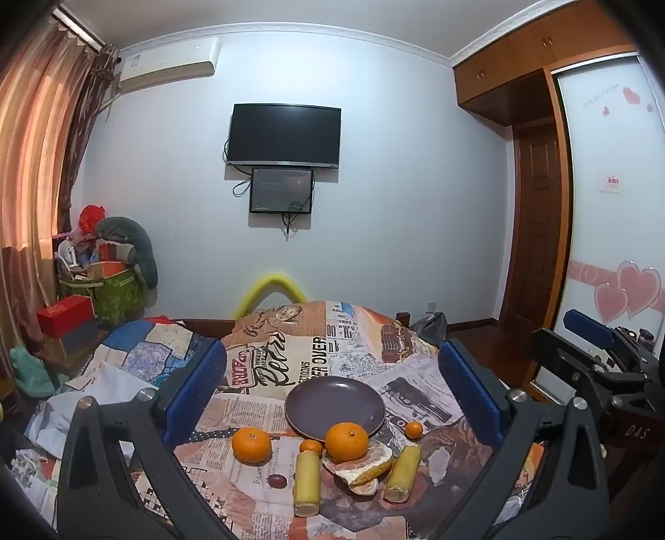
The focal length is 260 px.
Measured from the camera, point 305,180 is 60.7 in away.
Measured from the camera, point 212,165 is 57.7 in away.
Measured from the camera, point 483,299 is 85.4 in away.
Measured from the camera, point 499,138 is 73.6 in away.
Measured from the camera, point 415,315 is 79.3 in away.
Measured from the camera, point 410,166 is 68.7 in away.
